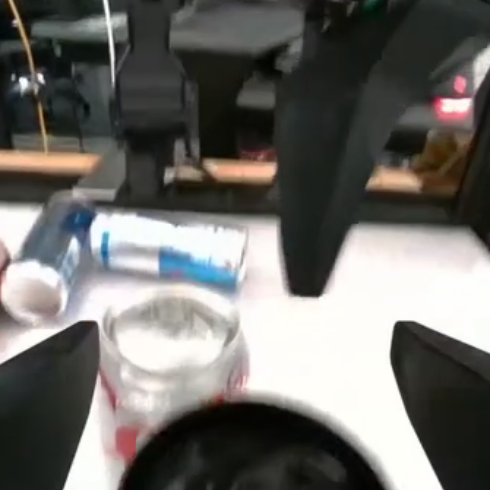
Prompt: In the image seen by the wrist camera, must the arm shift upward or downward to aim at the standing can at x=171, y=354?
Response: Down

Prompt: Along the direction of approach, how far does the standing can at x=171, y=354 lie ahead of the tips?
Response: 56 mm

Prompt: what sideways move puts the gripper in line with the standing can at x=171, y=354?
Response: 20 mm to the left

